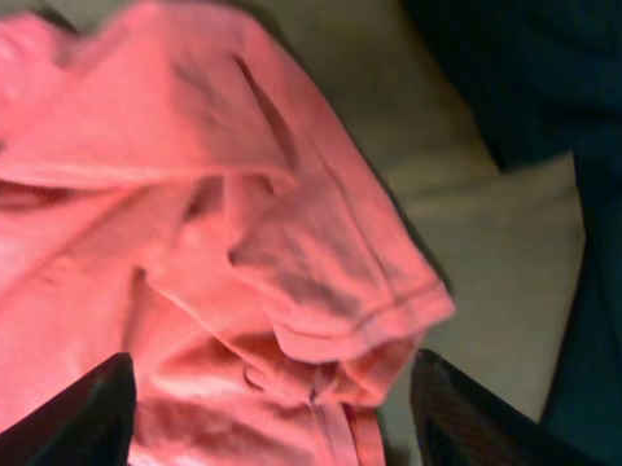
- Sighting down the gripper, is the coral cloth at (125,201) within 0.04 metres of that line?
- nope
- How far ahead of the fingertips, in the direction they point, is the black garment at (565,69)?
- 0.157 metres from the fingertips.
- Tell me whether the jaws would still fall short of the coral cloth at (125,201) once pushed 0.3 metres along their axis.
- nope
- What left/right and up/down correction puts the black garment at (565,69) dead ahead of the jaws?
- 0.150 metres to the right and 0.058 metres up should do it.
